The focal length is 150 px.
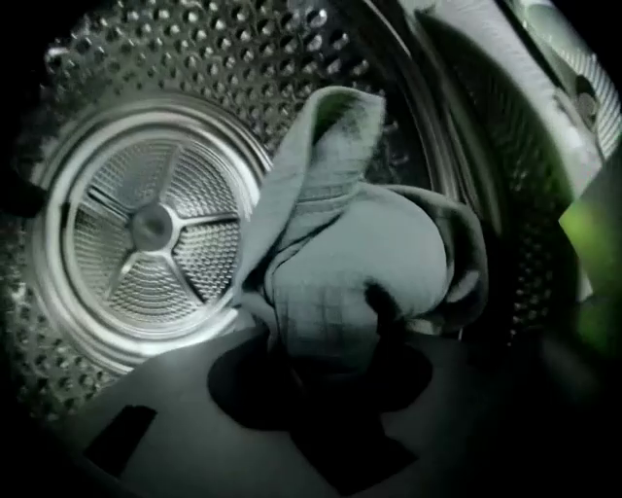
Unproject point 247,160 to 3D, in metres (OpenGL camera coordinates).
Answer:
(-0.156, 0.201, -0.289)

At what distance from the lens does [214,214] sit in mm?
273

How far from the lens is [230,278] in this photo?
0.955 feet

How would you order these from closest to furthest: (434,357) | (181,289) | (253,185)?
(434,357), (181,289), (253,185)

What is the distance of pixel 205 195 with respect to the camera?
258mm

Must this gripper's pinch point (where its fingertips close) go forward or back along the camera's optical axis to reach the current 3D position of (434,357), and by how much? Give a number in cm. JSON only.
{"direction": "back", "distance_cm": 6.5}

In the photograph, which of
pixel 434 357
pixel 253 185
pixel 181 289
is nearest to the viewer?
pixel 434 357

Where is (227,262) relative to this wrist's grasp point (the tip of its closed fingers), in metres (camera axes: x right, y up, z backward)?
(-0.198, 0.024, -0.180)

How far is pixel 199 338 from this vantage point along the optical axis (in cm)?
22.7

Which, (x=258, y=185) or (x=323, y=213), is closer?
(x=323, y=213)

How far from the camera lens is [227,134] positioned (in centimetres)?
24.7

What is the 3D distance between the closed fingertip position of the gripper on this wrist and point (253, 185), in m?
0.320

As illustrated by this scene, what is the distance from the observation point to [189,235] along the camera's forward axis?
0.794 ft

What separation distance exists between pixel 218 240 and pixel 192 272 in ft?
0.282

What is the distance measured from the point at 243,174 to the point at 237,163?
0.029 metres

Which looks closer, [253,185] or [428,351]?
[428,351]

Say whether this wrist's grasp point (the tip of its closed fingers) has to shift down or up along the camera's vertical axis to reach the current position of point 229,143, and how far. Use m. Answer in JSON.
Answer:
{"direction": "up", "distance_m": 0.288}

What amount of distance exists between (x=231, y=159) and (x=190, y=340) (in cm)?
40.5

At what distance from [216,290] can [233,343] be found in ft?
0.889

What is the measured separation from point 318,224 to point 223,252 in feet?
0.961

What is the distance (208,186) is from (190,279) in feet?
0.656

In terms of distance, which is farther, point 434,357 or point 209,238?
point 209,238

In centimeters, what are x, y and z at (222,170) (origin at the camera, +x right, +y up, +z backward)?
(-20.9, 17.4, -27.3)

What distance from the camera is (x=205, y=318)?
0.832 feet

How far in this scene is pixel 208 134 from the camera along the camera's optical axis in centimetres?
22.7

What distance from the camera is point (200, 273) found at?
0.258 m

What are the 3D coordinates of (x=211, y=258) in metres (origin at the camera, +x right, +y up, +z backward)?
(-0.219, -0.020, -0.271)
